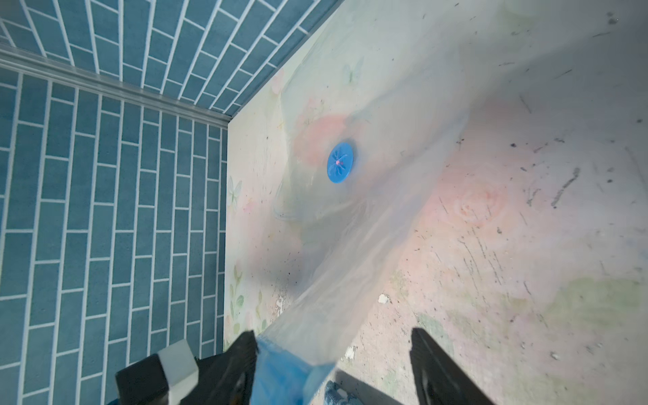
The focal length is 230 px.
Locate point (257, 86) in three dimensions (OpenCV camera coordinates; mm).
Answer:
(-184, -302, 600)

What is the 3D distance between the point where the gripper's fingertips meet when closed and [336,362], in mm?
267

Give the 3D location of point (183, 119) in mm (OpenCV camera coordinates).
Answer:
(-433, -254, 686)

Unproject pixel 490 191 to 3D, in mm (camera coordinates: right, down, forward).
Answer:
(141, -15, 196)

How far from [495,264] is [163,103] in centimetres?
80.4

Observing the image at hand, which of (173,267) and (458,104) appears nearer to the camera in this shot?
(458,104)

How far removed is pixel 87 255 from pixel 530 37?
0.831 meters

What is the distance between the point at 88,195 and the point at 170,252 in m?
0.215

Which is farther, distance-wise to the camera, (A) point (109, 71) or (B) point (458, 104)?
(A) point (109, 71)

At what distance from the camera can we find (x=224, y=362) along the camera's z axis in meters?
0.076

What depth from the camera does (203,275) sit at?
68.7 cm

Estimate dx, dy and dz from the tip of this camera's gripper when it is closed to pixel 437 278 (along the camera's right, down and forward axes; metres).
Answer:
(0.108, 0.012, 0.129)

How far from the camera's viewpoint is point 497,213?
192 millimetres

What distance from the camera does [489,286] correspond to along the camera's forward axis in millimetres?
193

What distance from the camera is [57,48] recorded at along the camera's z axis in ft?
1.527

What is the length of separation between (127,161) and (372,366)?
71.7cm

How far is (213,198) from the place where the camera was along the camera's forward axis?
72.4cm

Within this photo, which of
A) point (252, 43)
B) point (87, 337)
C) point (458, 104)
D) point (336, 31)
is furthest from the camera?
point (87, 337)

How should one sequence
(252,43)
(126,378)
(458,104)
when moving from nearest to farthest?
(126,378), (458,104), (252,43)

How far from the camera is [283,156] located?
45.7 centimetres

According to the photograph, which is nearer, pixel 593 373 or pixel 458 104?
pixel 593 373

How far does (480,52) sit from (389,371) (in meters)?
0.316

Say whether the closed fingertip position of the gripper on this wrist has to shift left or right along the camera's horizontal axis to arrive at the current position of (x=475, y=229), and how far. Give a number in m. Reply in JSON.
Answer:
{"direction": "right", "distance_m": 0.131}

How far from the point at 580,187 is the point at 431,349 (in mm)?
171

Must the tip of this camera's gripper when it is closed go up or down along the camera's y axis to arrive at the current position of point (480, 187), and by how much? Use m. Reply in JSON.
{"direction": "up", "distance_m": 0.070}

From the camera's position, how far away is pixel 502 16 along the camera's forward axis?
19.7 cm

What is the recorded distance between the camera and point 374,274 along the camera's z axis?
27.9 centimetres
